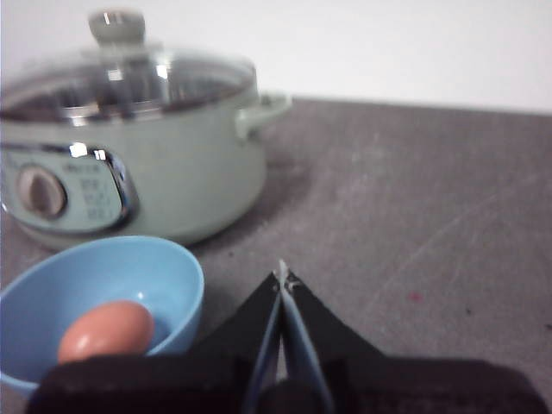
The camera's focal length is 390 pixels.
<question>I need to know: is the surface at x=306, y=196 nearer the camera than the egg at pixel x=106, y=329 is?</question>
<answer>No</answer>
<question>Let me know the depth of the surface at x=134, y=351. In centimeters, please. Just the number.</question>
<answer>23.6</answer>
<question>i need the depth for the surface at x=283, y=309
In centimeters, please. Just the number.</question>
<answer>11.4</answer>
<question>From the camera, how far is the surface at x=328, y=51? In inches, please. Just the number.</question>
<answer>29.1</answer>
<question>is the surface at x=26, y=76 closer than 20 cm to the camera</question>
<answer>No</answer>
